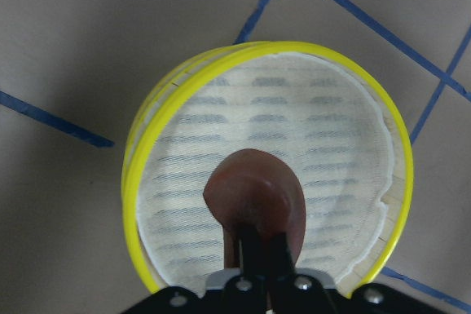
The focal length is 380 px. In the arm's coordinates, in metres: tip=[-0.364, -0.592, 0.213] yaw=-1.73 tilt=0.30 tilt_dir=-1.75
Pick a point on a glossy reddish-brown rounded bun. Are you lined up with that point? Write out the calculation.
Glossy reddish-brown rounded bun: pixel (253, 189)
Spot straight below the gripper: (199, 177)
Offset right in the image: about -0.001 m
Offset up in the image: about 0.028 m, after correcting for the viewing angle (in raw pixels, the point is below the landing spot)
Image right, in the arm's axes = (cos(yaw), sin(yaw)) = (cos(-1.73), sin(-1.73)) = (-0.159, -0.987)
Image up, in the arm's axes = (-sin(yaw), cos(yaw)) = (0.987, -0.159)
Move = offset right * image right + offset up * image up = -0.001 * (-0.159, -0.987) + 0.028 * (0.987, -0.159) = (0.028, -0.003) m
Goal = tip + move = (-0.364, -0.592) + (0.028, -0.003) = (-0.336, -0.595) m
Distance to move = sqrt(0.028^2 + (-0.003)^2) = 0.028 m
Lined up (within 0.02 m)? 0.028 >= 0.02, so no
